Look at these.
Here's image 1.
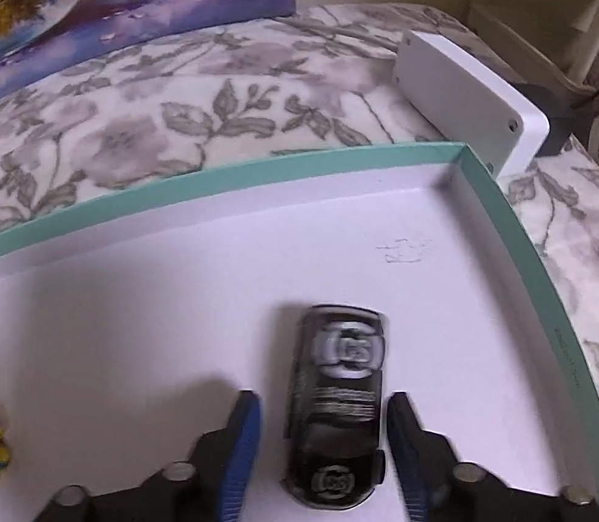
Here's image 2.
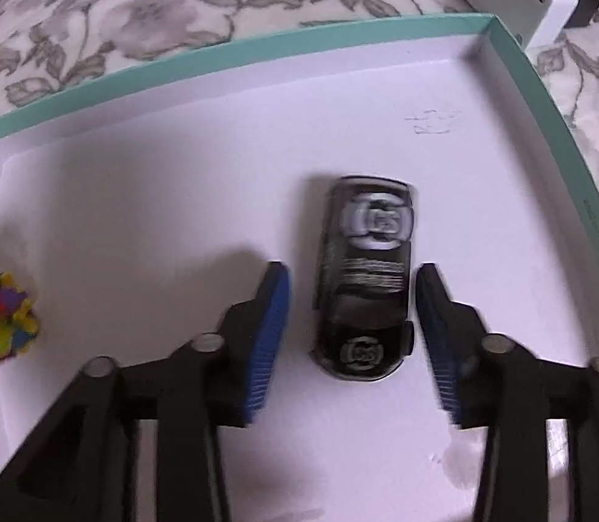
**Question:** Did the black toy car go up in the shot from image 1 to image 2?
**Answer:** Yes.

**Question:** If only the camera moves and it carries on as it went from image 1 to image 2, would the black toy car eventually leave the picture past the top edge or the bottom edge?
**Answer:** The top edge.

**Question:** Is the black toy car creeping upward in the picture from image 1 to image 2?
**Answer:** Yes.

